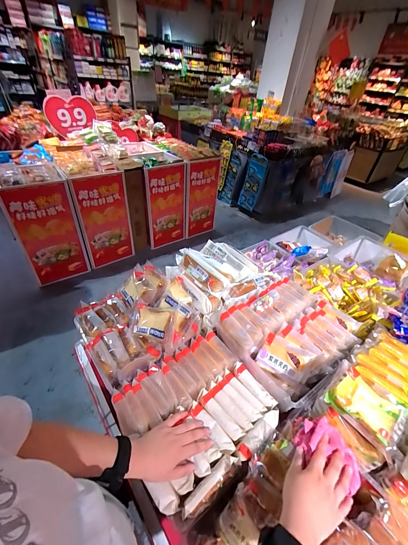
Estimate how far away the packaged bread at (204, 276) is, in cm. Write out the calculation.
Endpoints: (180, 250), (224, 291)
Physical size ≈ 21.1 cm
Size in the image = √((224 - 180)² + (291 - 250)²) = 60 px
Focal length ≈ 240 px
Depth = focal length · physical size / size in the image = 240 · 21.1 / 60 = 84.4 cm
